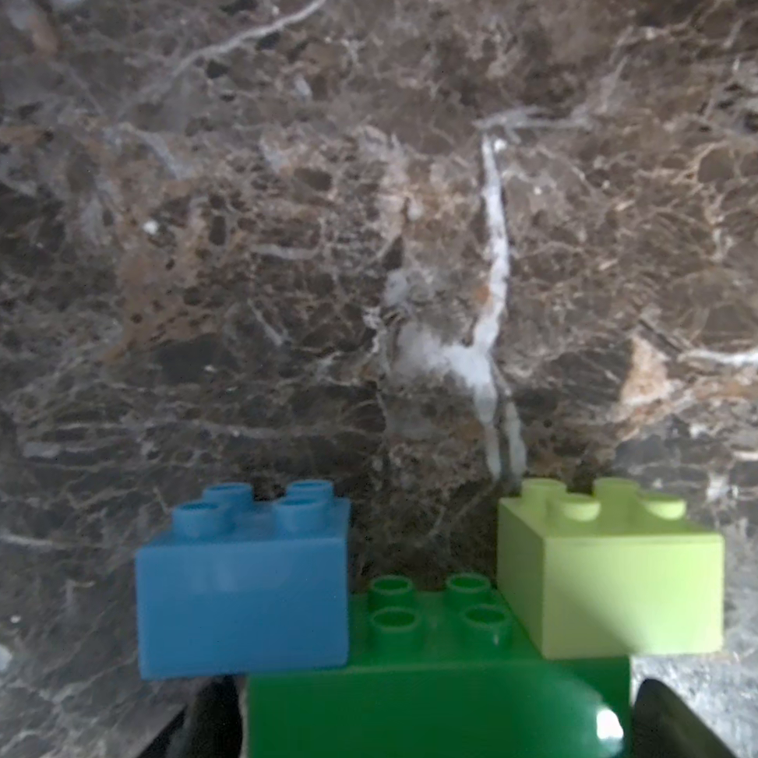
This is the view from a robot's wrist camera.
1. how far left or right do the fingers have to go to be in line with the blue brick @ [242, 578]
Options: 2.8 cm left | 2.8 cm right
2.8 cm left
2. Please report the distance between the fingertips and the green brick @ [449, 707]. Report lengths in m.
0.016 m
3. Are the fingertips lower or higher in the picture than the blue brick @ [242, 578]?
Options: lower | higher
lower
